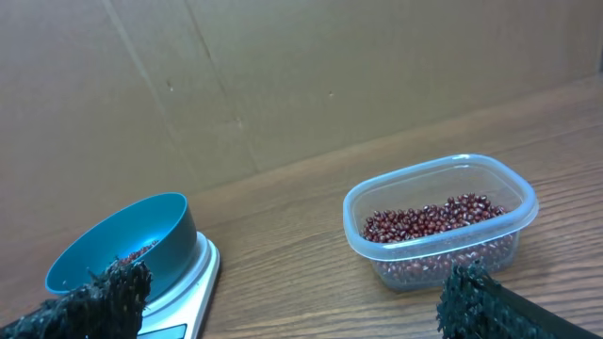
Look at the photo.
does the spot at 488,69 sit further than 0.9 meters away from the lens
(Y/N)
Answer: N.
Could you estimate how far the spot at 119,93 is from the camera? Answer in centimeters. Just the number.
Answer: 60.3
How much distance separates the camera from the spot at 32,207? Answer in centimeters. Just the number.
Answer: 72.2
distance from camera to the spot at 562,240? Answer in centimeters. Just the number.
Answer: 28.0
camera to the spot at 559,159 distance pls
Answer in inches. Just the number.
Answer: 14.9
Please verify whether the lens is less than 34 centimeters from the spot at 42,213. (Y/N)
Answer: N.
